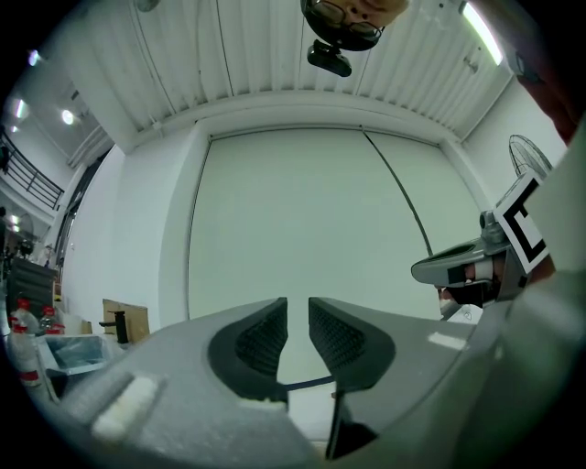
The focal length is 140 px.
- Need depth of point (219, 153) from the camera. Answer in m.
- 1.098 m
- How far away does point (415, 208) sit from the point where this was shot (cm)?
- 94.8 cm
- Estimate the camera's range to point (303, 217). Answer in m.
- 0.868 m
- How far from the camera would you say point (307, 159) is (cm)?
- 107.1 cm
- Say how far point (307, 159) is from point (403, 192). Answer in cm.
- 89.1 cm
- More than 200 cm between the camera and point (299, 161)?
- no
